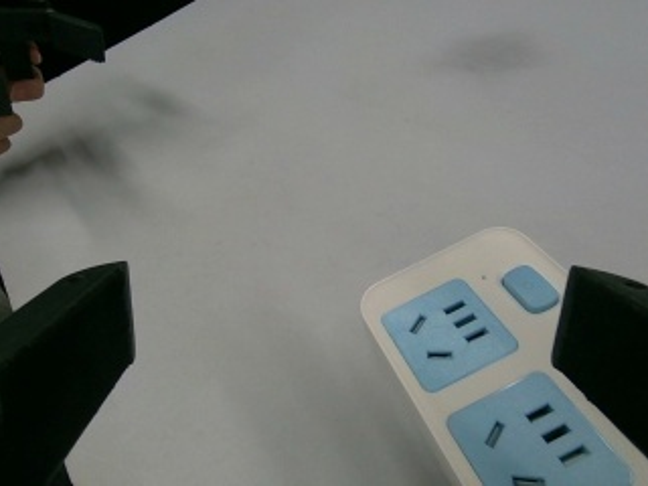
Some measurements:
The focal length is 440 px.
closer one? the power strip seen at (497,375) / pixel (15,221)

the power strip seen at (497,375)

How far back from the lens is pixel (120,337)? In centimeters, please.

around 8.4 cm

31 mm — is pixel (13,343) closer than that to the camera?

no

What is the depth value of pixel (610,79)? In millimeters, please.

around 258 mm

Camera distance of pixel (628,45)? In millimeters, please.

around 273 mm

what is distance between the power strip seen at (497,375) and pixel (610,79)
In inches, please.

around 8.2 in

